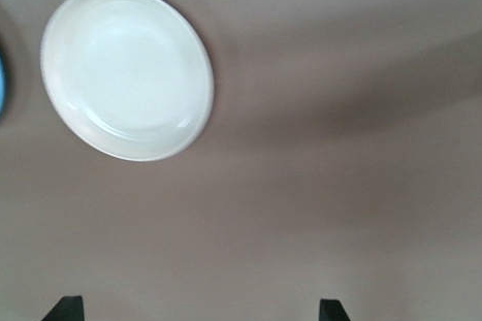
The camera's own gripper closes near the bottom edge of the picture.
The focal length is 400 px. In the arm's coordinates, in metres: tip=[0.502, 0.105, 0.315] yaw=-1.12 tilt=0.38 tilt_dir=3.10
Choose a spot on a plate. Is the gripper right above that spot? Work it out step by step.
Plate: pixel (127, 71)
Spot straight below the gripper: (271, 91)
Gap right in the image ≈ -0.168 m
Gap up in the image ≈ 0.018 m
Image right, in the arm's axes = (cos(yaw), sin(yaw)) = (cos(-1.12), sin(-1.12)) = (0.436, -0.900)
Image up, in the arm's axes = (-sin(yaw), cos(yaw)) = (0.900, 0.436)
Move = gap right × image right + gap up × image up = -0.168 × (0.436, -0.900) + 0.018 × (0.900, 0.436) = (-0.057, 0.159) m
Target = tip + move = (0.502, 0.105) + (-0.057, 0.159) = (0.445, 0.264) m
Distance to move = √((-0.057)² + 0.159²) = 0.169 m
Lined up (within 0.02 m)? 0.169 ≥ 0.02, so no
